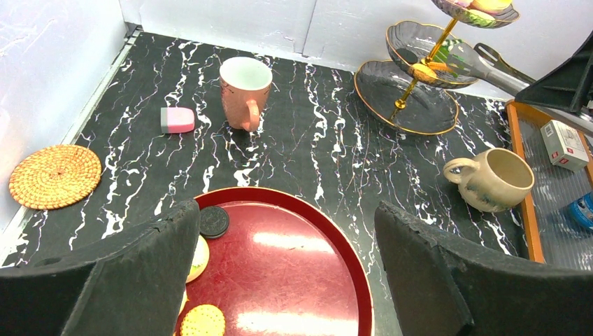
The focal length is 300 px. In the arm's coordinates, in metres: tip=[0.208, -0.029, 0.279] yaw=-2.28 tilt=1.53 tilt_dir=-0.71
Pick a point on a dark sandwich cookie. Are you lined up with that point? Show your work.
Dark sandwich cookie: pixel (214, 221)
Going straight down, the gripper lands at: (241, 320)
Gap right in the image ≈ -0.051 m
Gap up in the image ≈ 0.117 m
Image right, in the arm's axes = (cos(yaw), sin(yaw)) = (cos(-2.28), sin(-2.28)) = (-0.651, -0.759)
Image up, in the arm's axes = (-sin(yaw), cos(yaw)) = (0.759, -0.651)
Move = gap right * image right + gap up * image up = -0.051 * (-0.651, -0.759) + 0.117 * (0.759, -0.651) = (0.122, -0.037) m
New position = tip + move = (0.208, -0.029) + (0.122, -0.037) = (0.330, -0.066) m
Length of the move = sqrt(0.122^2 + (-0.037)^2) = 0.127 m
Lined up (within 0.02 m)? 0.127 >= 0.02, so no
